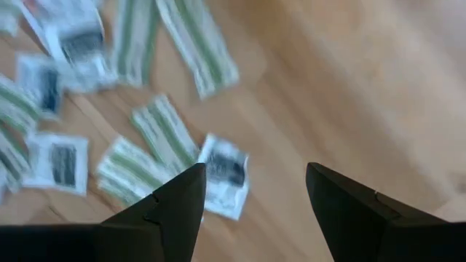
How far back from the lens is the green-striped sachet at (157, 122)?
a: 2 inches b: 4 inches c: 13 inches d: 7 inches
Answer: d
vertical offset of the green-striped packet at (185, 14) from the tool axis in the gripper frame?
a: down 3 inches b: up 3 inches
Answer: b
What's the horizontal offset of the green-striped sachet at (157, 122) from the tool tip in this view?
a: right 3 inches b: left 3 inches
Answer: b
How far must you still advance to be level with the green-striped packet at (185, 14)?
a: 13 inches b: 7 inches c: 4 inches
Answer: c
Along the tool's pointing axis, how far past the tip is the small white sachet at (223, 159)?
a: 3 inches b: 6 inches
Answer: a
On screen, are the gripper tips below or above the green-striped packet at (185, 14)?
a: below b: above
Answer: a
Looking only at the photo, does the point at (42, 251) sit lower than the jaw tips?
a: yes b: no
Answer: a
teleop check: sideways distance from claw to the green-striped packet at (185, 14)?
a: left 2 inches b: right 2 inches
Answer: a
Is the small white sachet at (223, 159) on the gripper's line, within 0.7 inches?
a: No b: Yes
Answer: a
